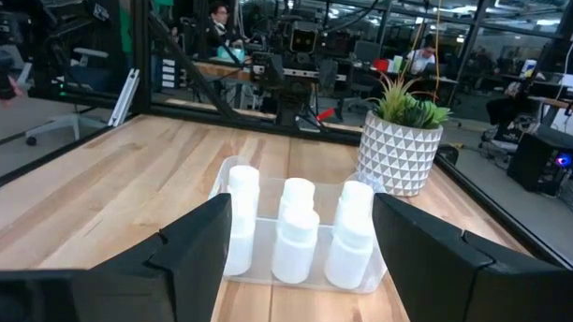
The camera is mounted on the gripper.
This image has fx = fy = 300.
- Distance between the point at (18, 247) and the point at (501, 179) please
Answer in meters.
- Approx. 3.645 meters
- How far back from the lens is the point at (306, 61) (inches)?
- Approx. 21.8 inches
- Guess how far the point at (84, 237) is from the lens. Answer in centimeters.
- Approx. 32.8 centimeters
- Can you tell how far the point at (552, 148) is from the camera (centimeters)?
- Approx. 270.9 centimeters
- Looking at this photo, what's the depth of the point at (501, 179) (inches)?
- Approx. 119.8 inches
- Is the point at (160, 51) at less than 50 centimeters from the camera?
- No
